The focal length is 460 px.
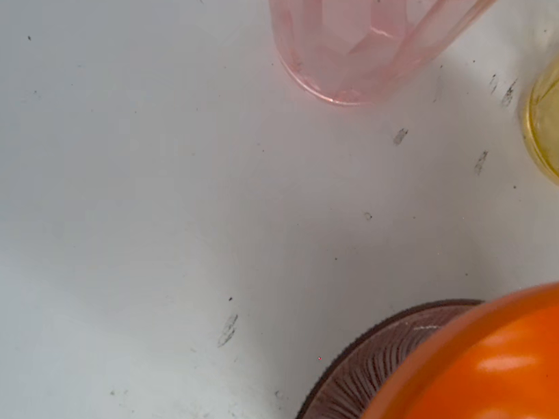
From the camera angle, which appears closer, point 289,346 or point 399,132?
point 289,346

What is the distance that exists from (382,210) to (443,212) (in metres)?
0.03

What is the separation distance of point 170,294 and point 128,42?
0.10 meters

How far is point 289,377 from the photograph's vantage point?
0.578 ft

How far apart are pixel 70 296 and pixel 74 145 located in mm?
53

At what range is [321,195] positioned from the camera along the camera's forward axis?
0.19m

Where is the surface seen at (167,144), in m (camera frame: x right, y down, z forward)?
(-0.043, -0.023, 0.191)

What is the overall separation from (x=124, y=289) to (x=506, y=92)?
0.617 feet

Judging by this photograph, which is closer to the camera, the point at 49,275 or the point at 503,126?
the point at 49,275

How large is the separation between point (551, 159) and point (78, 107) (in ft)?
0.65

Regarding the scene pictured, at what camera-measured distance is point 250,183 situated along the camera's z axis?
0.19 metres

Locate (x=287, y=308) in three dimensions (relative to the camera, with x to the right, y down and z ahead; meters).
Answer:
(0.004, 0.037, 0.182)

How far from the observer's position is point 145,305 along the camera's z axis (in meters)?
0.18

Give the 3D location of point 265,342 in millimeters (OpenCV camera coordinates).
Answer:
(-5, 49, 178)

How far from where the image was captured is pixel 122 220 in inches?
7.19

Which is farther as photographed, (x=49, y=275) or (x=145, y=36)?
(x=145, y=36)

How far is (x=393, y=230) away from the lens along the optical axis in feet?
0.64

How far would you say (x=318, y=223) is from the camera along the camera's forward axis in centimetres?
19.1

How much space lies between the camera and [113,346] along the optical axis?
17.2 cm

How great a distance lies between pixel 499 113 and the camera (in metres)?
0.21

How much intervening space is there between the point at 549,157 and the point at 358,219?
0.09 meters
